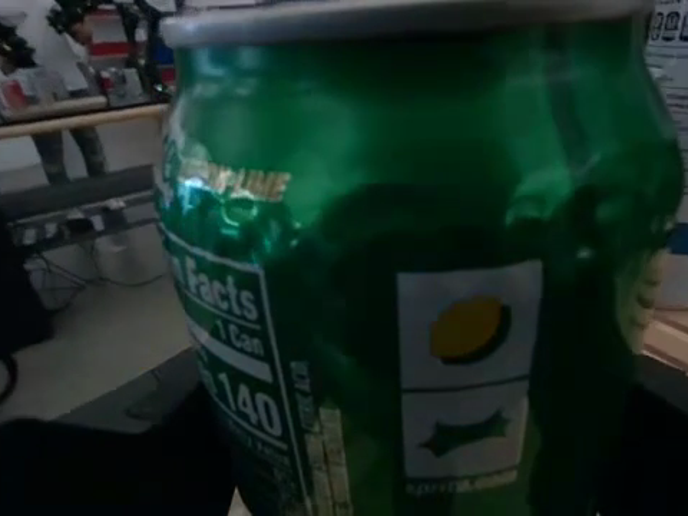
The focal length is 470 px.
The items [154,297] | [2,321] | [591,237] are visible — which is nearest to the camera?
[591,237]

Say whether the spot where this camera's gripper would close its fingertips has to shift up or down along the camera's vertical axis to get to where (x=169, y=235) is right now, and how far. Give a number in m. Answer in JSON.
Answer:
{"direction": "up", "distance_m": 0.023}

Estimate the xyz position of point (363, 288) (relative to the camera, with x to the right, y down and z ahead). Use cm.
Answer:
(0.2, 0.3, 4.8)

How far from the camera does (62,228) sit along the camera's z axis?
7.908 ft

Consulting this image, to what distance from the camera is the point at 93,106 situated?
7.279 ft

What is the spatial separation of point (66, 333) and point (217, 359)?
2.388 metres

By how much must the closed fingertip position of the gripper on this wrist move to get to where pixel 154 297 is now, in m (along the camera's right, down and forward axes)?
(-0.939, 0.172, 2.202)

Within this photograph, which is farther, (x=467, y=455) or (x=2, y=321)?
(x=2, y=321)

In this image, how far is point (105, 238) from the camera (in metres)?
2.816

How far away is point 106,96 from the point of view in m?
2.279

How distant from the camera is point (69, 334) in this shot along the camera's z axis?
6.845 feet

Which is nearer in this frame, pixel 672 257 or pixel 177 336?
pixel 672 257

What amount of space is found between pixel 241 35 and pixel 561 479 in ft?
0.225

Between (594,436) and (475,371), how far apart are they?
2.5 cm

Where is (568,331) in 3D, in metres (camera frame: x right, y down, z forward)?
(0.026, 0.008, 0.051)

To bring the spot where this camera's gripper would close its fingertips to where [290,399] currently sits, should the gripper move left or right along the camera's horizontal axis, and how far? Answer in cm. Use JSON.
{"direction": "left", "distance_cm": 2.3}

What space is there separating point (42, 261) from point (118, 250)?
42.4cm

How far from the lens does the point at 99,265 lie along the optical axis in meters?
2.656

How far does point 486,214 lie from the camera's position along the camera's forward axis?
0.045m

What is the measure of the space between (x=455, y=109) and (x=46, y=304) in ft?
8.866

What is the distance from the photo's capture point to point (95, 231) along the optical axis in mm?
2447

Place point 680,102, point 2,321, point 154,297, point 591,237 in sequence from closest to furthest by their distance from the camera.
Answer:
point 591,237 < point 680,102 < point 2,321 < point 154,297

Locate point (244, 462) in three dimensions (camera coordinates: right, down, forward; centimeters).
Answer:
(-1.5, 3.0, 6.9)

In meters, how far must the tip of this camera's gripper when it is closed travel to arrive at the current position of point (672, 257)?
0.177

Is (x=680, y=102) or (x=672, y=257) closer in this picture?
(x=680, y=102)

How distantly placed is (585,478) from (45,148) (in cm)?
274.3

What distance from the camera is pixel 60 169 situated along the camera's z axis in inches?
94.42
